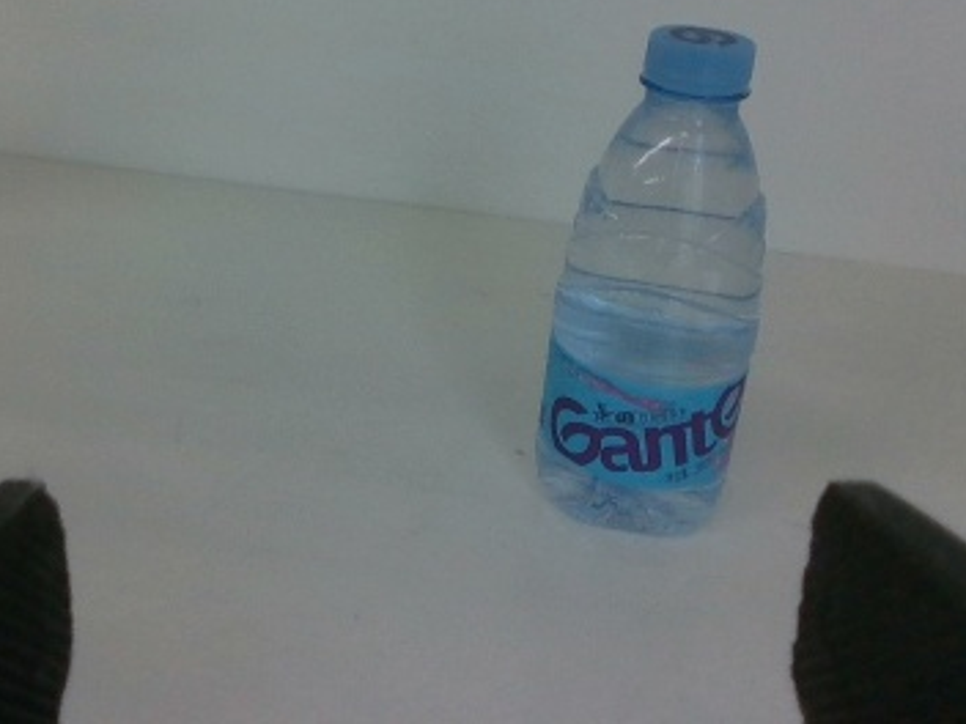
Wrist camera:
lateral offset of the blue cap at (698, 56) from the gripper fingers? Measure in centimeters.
8.2 cm right

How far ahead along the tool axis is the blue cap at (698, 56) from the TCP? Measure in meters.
0.245 m

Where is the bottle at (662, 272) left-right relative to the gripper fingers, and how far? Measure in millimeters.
78 mm right

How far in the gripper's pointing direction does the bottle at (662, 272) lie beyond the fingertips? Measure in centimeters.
24.7 cm

